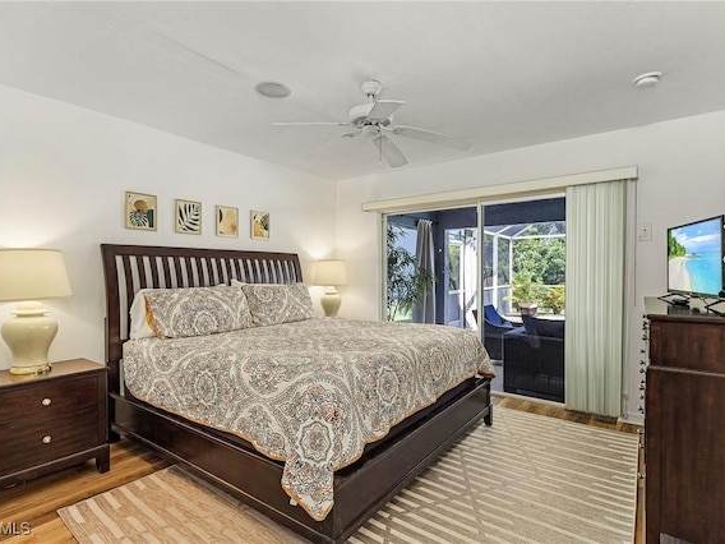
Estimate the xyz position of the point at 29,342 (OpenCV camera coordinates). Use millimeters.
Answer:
(-2096, 446, 2511)

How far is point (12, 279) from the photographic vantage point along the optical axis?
243 cm

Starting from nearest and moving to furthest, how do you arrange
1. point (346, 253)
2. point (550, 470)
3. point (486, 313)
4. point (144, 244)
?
point (550, 470) < point (144, 244) < point (486, 313) < point (346, 253)

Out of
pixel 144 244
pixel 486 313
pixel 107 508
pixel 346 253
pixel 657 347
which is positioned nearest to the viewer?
pixel 657 347

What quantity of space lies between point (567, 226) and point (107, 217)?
162 inches

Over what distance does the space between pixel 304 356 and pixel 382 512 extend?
964 millimetres

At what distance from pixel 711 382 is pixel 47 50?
12.4 feet

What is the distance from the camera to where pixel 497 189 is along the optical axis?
4.29 m

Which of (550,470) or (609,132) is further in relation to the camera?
(609,132)

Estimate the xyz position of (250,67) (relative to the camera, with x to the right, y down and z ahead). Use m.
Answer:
(-0.70, -1.28, 2.53)

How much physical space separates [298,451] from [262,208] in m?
3.30

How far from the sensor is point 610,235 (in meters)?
3.75

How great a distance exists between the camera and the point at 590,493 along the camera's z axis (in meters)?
2.51

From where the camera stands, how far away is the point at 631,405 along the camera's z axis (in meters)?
3.75

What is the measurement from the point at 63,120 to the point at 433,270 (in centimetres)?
398

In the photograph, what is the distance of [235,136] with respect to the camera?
12.5 ft

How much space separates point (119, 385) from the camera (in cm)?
315

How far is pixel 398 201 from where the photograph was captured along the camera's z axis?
4.98m

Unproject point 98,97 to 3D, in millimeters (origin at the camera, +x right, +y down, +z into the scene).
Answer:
(-1937, -1280, 2941)

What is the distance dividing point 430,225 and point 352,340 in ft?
8.92

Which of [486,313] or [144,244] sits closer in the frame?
[144,244]

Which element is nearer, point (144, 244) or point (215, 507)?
point (215, 507)

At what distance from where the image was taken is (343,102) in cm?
305
